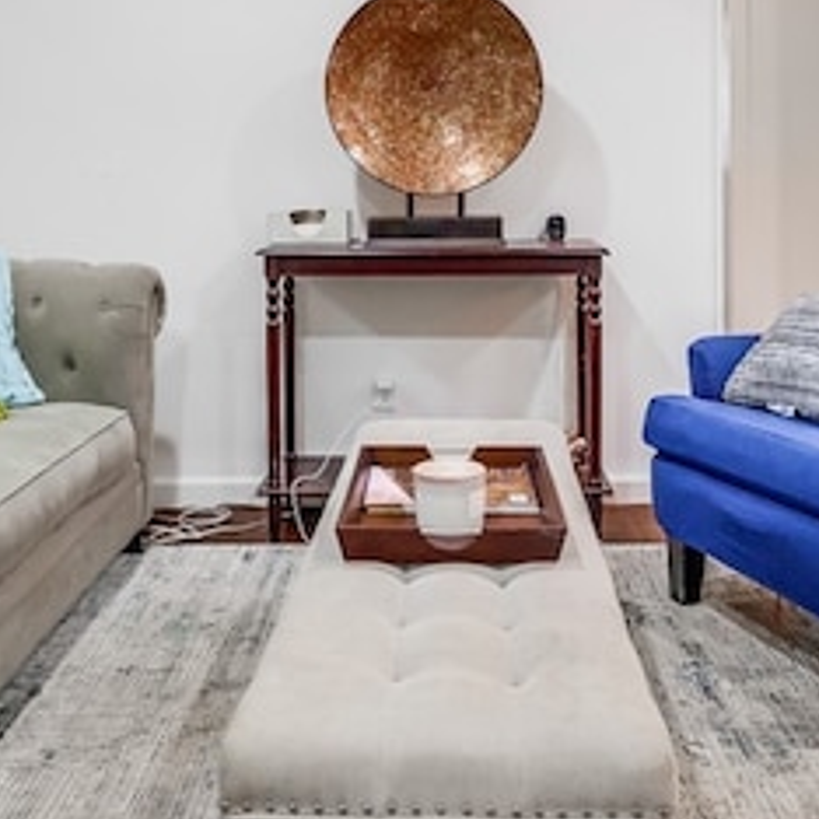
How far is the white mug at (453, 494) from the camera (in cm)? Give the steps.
Edge pixels: (449, 453), (449, 546)
Real span: about 14.0 cm
Span in pixels = 546 - 453 = 93 px
Focal length: about 1200 px
Distance from the camera = focal length * real span / span in pixels = 1200 * 14.0 / 93 = 180.6 cm
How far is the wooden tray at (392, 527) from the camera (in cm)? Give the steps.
Edge pixels: (336, 526), (566, 526)
Real span: about 34.9 cm
Span in pixels = 566 - 336 = 230 px
Distance from the camera = focal length * real span / span in pixels = 1200 * 34.9 / 230 = 182.1 cm
